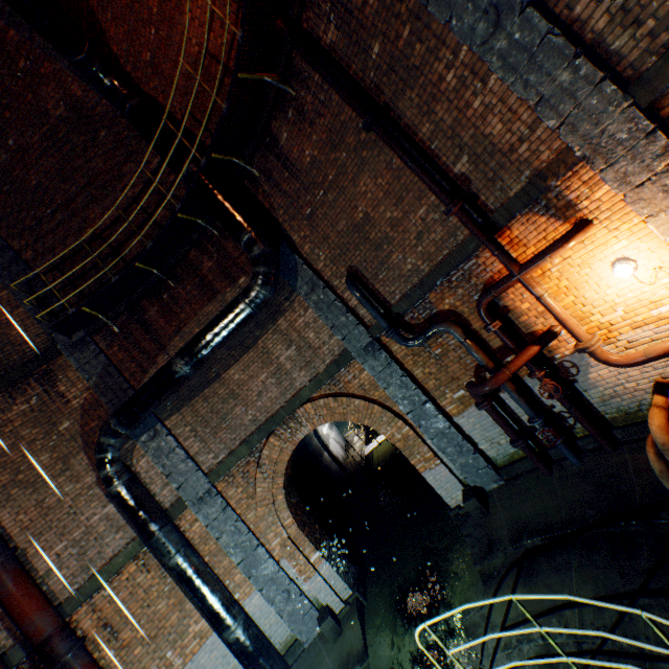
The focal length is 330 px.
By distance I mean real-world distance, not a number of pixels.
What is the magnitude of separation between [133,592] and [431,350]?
8.33 meters

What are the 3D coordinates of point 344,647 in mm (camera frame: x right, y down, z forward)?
(215, 6782, 7246)

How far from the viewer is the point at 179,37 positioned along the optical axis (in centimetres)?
710

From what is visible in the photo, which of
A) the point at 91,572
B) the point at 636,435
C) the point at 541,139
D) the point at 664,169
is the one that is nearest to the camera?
the point at 664,169

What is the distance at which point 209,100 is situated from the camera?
7.61 metres

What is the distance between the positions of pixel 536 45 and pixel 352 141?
326 centimetres

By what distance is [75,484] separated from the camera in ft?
25.1

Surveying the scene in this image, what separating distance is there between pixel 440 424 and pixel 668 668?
4397mm

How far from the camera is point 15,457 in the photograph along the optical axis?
24.4 ft

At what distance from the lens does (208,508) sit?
26.4ft

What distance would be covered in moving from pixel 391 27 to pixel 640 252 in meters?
4.72

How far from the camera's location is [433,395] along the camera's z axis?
762 cm

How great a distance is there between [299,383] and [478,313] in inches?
181

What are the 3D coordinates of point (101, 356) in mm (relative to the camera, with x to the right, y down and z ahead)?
(-5899, 570, 8484)

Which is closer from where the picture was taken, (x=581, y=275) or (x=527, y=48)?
(x=527, y=48)

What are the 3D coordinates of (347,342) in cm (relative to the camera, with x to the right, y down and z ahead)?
(31, 18, 788)

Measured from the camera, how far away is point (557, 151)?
14.4 ft

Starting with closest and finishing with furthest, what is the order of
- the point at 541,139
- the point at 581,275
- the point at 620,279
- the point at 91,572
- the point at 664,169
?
1. the point at 664,169
2. the point at 541,139
3. the point at 620,279
4. the point at 581,275
5. the point at 91,572

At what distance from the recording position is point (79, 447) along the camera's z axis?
26.0 ft

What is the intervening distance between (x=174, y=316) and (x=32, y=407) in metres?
3.76

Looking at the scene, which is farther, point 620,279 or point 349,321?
point 349,321

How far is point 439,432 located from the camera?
759 cm
